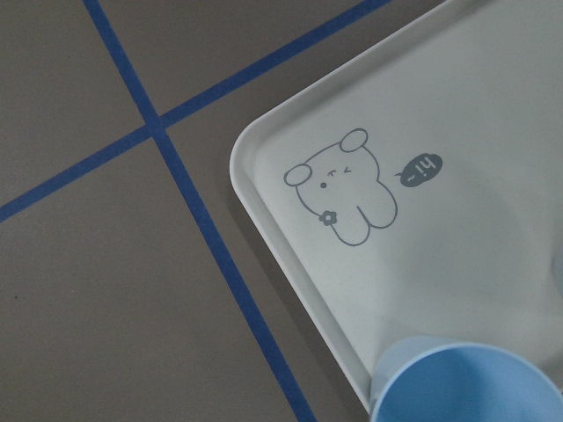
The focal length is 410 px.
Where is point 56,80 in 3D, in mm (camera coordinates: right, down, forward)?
(-157, -93, 285)

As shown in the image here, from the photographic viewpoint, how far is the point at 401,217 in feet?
0.812

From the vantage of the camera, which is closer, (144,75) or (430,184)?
(430,184)

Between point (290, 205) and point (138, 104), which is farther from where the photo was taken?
point (138, 104)

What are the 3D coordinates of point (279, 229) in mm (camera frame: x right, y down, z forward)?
(-2, 10, 253)

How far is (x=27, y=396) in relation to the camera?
0.255m

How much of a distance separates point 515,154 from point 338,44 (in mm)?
131

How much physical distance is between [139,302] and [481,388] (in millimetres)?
207

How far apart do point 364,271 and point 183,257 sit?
0.113m

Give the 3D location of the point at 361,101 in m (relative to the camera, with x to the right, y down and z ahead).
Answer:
(0.051, -0.071, 0.260)

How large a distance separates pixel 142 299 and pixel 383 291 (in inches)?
5.85

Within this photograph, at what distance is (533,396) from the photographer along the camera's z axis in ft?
0.693

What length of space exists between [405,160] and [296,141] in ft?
0.225

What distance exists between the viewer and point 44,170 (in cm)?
27.6

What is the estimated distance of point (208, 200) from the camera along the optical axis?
0.262 metres

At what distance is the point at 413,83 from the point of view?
258mm

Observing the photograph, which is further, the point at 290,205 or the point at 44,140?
the point at 44,140

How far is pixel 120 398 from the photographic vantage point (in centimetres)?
24.9

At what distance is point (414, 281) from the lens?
0.792 feet

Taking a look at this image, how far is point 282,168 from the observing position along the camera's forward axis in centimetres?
25.8

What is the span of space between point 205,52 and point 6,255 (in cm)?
18.9
